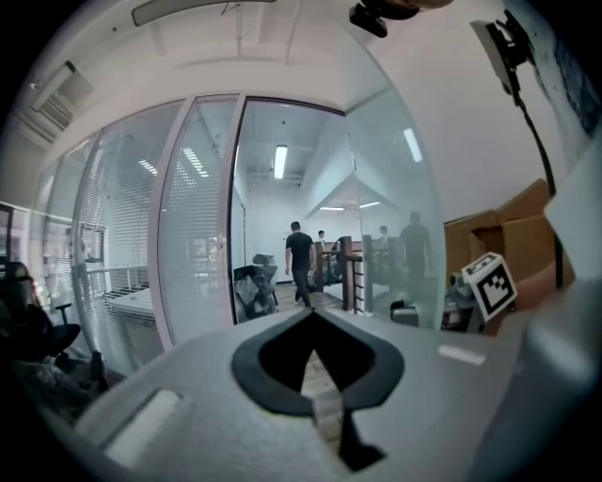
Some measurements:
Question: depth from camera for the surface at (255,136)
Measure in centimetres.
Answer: 262.1 cm

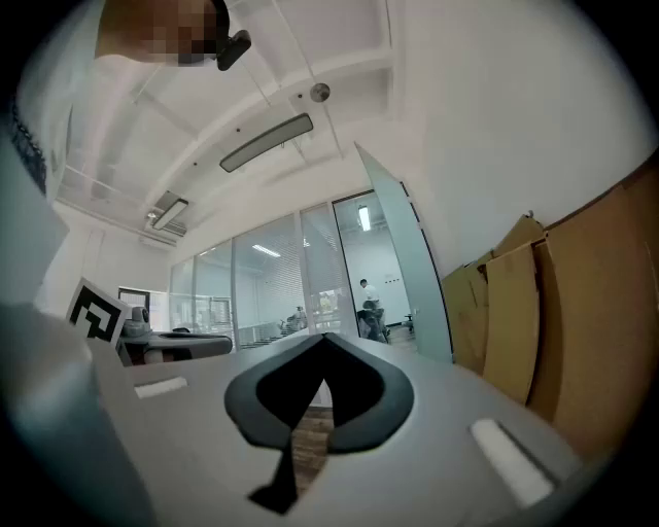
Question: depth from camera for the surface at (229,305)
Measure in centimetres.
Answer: 183.2 cm

